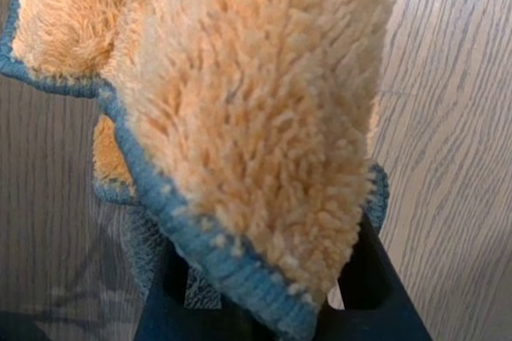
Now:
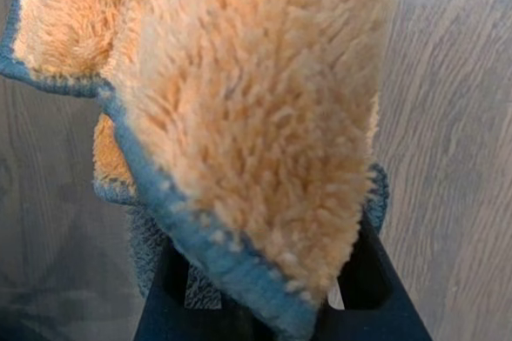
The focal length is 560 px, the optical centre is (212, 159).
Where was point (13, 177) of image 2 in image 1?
out of view
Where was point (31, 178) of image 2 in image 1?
out of view
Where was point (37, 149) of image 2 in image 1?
out of view
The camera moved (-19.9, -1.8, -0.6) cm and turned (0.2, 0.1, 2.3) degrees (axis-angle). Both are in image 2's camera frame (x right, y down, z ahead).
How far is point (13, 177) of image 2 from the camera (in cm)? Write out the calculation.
In image 1: out of view, so can't triangulate
Estimated depth ≈ 46.3 cm
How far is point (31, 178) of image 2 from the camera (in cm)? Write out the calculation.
In image 1: out of view, so can't triangulate
Estimated depth ≈ 46.2 cm
